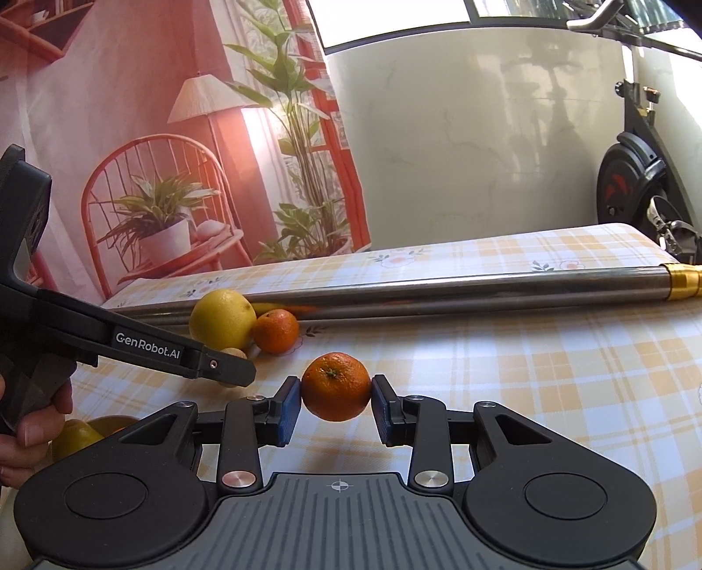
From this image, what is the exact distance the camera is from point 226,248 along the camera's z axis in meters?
0.875

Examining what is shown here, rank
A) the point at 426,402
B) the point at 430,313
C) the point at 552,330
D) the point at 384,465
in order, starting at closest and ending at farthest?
the point at 426,402 → the point at 384,465 → the point at 552,330 → the point at 430,313

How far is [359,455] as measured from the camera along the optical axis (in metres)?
0.160

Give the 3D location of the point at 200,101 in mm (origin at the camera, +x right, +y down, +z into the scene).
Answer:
(-369, -556, 705)

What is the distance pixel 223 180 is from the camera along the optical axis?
2.698 feet

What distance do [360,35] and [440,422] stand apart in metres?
1.554

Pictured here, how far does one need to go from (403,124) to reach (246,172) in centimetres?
65.6

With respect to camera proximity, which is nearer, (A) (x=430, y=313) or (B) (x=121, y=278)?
(A) (x=430, y=313)

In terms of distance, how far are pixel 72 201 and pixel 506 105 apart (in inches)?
56.44

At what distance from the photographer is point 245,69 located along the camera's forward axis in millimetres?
754

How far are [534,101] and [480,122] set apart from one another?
258 millimetres

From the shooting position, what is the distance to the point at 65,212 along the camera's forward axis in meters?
0.550

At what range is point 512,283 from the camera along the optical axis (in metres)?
0.212

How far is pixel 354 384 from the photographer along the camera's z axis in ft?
0.437

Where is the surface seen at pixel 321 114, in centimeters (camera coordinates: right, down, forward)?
(-5.1, -65.4, 97.7)

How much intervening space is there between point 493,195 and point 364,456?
50.41 inches

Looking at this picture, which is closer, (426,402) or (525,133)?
(426,402)

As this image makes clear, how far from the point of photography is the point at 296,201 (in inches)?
39.47

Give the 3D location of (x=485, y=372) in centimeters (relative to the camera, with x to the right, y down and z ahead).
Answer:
(9.2, 4.0, 18.4)

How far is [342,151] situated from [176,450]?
1168mm

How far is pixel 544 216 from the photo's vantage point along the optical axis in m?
1.122

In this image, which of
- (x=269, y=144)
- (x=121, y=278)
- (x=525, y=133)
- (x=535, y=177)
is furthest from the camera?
(x=535, y=177)

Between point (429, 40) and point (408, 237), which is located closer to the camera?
point (429, 40)
